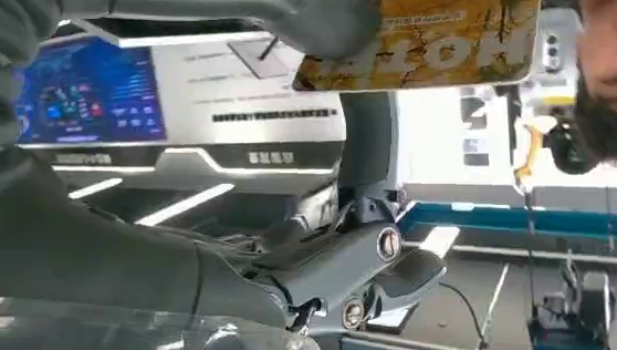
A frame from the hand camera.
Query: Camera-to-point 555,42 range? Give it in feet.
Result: 5.1 feet
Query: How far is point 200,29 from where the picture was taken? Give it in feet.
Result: 3.5 feet
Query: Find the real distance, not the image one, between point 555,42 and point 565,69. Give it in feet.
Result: 0.3 feet
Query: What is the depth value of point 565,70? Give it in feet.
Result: 5.0 feet
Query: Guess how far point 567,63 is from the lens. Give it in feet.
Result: 5.0 feet
